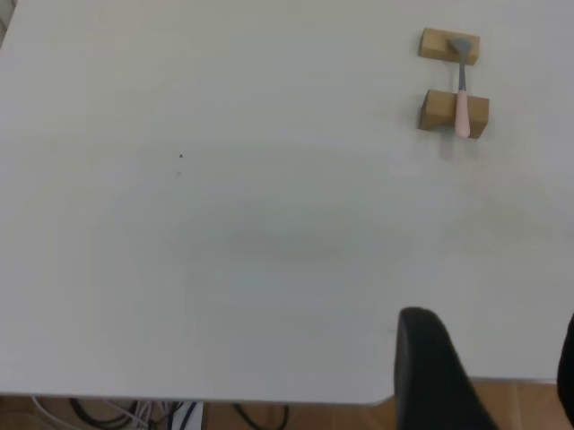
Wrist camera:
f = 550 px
The difference in camera distance, the spot at 501,150 minus the spot at 153,343, is 9 centimetres.
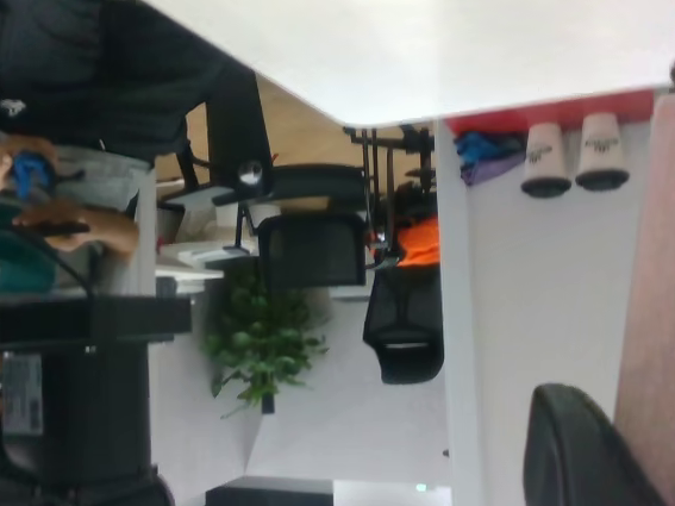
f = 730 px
The difference in camera distance, the spot at 74,239 minus the spot at 157,341, is 75 centimetres.
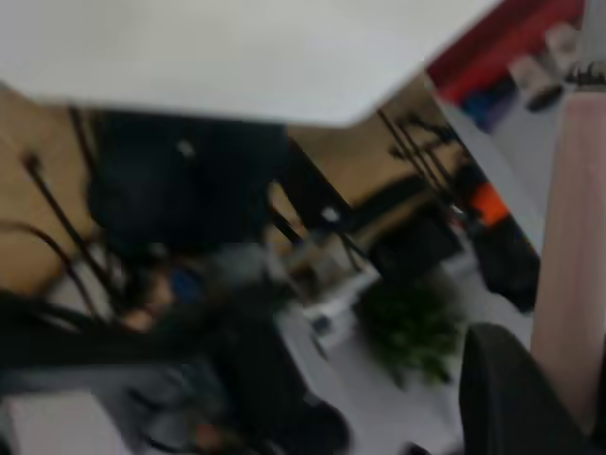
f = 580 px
The difference in camera distance, the spot at 48,111 minus the spot at 553,400, is 128 centimetres.
